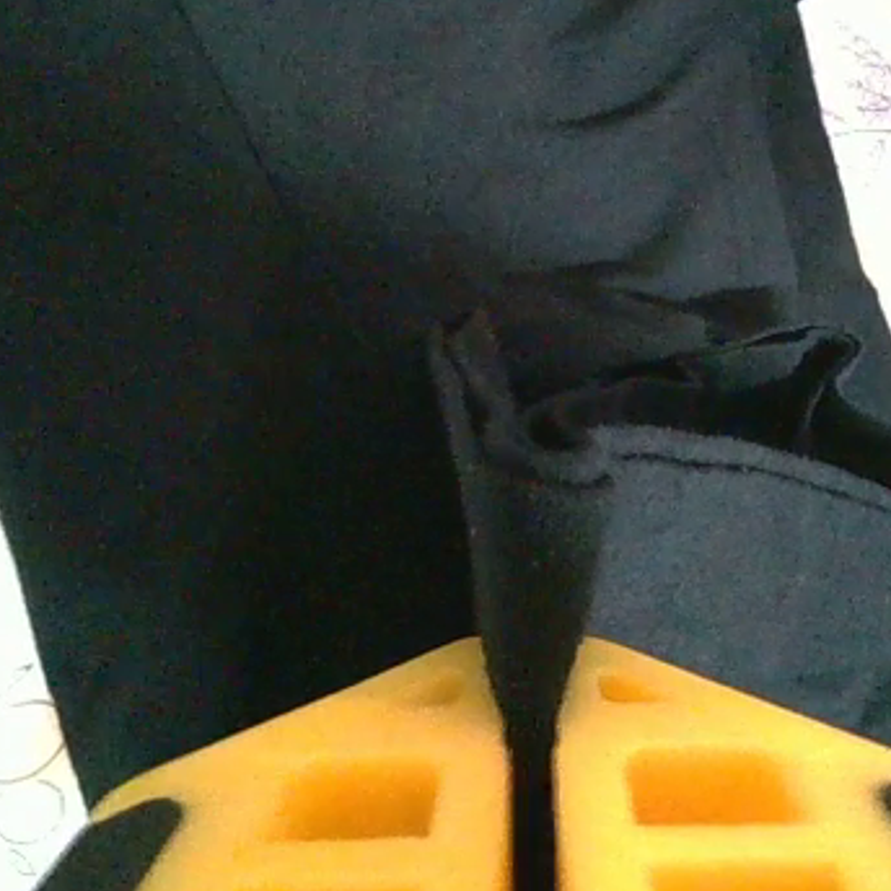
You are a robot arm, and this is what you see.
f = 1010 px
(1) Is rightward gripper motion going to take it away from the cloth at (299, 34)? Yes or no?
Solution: yes
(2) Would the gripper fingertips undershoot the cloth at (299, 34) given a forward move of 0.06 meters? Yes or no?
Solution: yes
